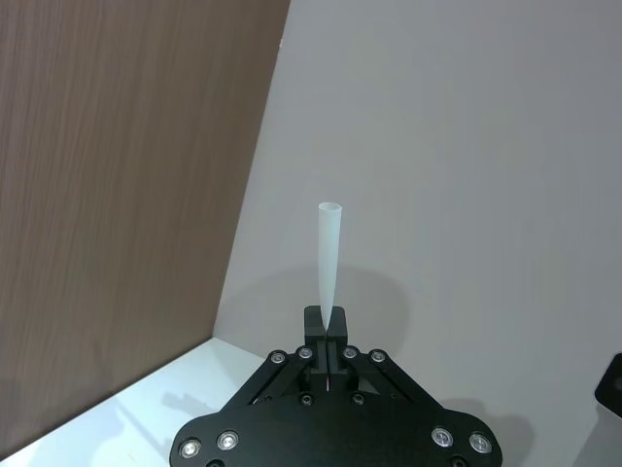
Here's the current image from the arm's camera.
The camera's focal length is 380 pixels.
Tell me the distance between the camera and the straw @ column 329, row 257.

About 162 mm.

Tell me the distance between the camera and the surface at column 373, row 235.

About 694 mm.

Tell me the distance between the camera and the surface at column 553, row 427.

About 635 mm.

